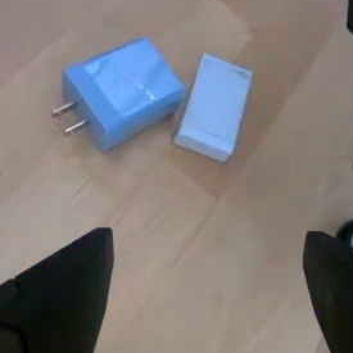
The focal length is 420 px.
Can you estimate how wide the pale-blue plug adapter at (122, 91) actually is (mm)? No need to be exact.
59 mm
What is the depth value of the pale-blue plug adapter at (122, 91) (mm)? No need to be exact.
228 mm
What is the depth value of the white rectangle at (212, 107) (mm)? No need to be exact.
255 mm
